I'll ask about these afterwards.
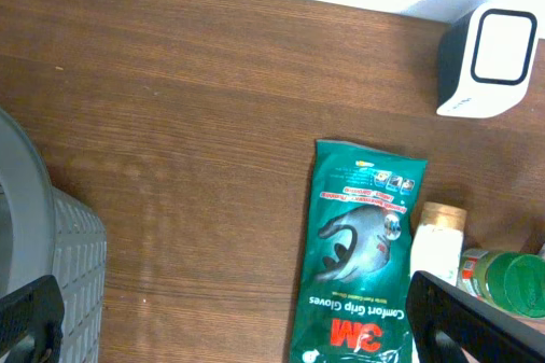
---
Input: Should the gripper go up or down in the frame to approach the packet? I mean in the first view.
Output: Down
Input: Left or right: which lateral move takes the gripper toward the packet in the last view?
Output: Right
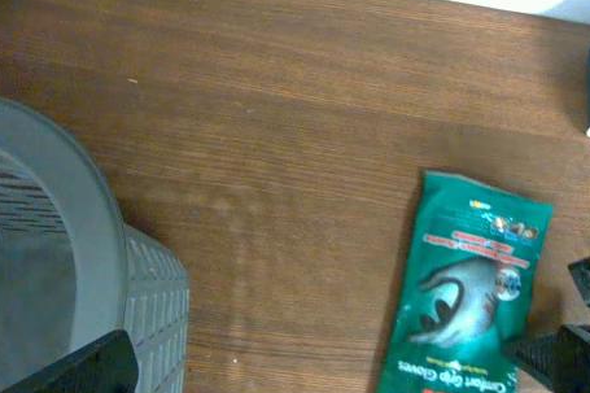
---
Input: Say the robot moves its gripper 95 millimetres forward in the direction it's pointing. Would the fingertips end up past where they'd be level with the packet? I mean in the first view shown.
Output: Nope
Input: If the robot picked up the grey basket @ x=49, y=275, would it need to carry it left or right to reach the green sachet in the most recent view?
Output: Right
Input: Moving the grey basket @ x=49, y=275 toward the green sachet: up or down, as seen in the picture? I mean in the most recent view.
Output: Down
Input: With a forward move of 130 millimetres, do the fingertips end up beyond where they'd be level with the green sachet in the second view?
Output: Nope
